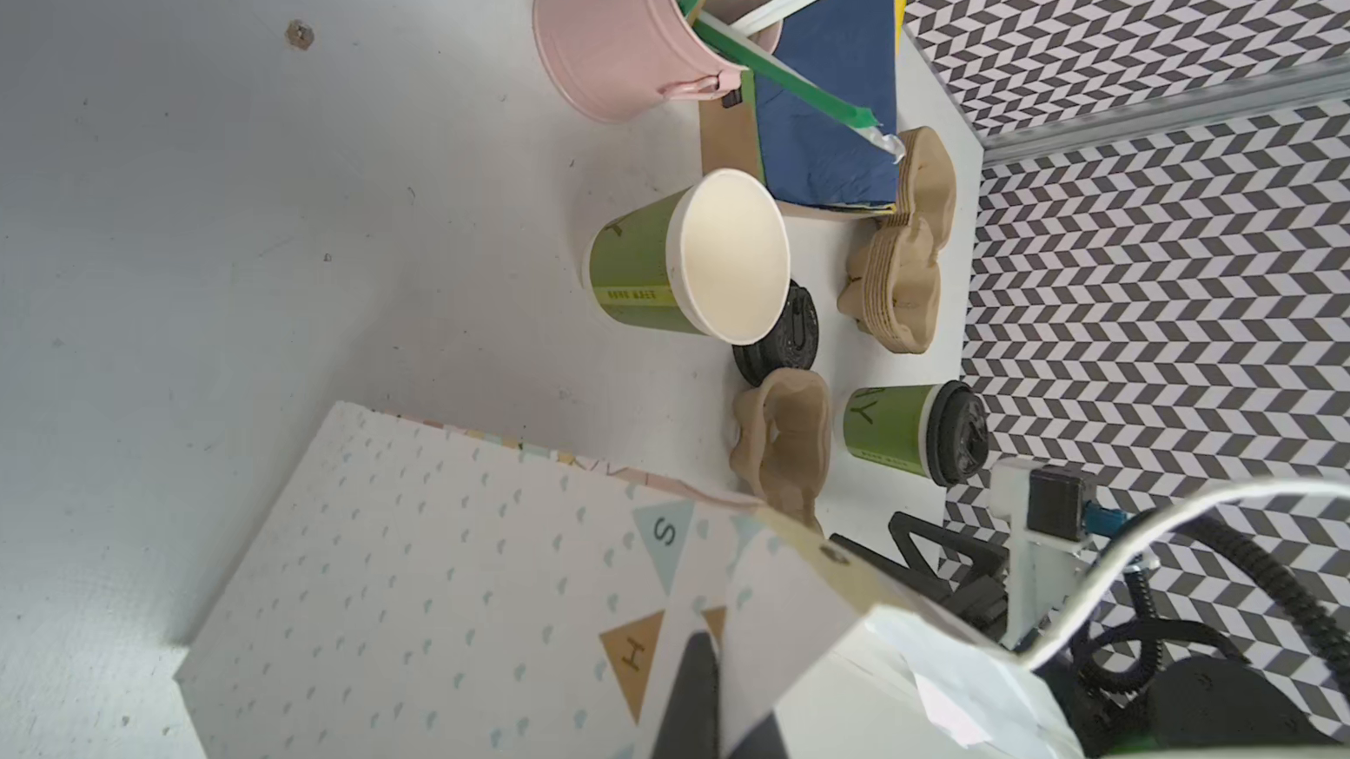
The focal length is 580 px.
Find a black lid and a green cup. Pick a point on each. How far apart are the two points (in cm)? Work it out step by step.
Black lid: at (790, 341), depth ≈ 49.9 cm
Green cup: at (691, 262), depth ≈ 31.2 cm
Offset in the image plane ≈ 9.6 cm
Depth offset = 49.9 − 31.2 = 18.7 cm
Straight-line distance = √(offset in the image plane² + depth offset²) = √(9.6² + 18.7²) = 21.0 cm
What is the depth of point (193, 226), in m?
0.244
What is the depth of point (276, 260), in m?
0.264
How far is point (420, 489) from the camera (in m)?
0.182
